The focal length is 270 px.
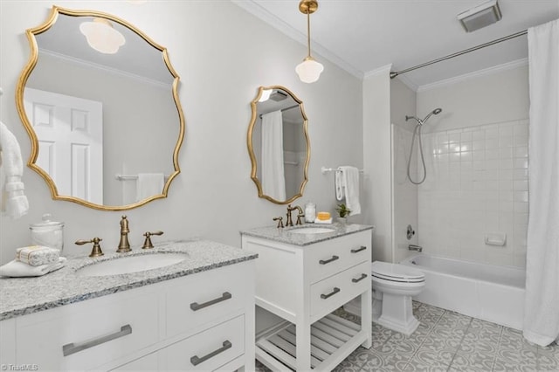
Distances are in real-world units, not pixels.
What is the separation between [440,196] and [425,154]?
55 centimetres

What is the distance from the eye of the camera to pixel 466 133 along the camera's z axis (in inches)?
122

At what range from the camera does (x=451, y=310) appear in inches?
98.7

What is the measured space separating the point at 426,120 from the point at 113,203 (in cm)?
342

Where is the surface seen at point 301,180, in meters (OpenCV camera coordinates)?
(0.18, -0.05, 2.22)

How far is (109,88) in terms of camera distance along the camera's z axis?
4.20 feet

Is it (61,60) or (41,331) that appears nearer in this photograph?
(41,331)

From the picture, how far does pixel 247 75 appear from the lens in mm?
1848

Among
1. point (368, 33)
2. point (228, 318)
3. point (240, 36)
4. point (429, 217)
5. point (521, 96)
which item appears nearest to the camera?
point (228, 318)

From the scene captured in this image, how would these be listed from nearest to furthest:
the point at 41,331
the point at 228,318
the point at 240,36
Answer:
the point at 41,331 → the point at 228,318 → the point at 240,36

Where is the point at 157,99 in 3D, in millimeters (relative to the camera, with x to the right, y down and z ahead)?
(-638, -455, 1423)

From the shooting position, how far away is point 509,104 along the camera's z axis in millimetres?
2838

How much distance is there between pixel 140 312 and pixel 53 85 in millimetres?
1002

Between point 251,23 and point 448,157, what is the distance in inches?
106

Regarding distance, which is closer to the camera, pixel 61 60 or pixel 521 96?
pixel 61 60

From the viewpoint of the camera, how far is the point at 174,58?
1491 millimetres

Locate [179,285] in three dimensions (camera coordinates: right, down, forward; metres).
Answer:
(-0.35, 0.35, 0.95)

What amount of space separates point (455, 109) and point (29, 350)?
3.89 m

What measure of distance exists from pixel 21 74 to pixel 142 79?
464mm

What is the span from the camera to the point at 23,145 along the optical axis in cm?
107

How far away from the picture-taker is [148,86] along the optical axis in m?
1.41

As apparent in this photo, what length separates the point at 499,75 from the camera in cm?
289

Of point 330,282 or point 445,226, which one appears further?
point 445,226
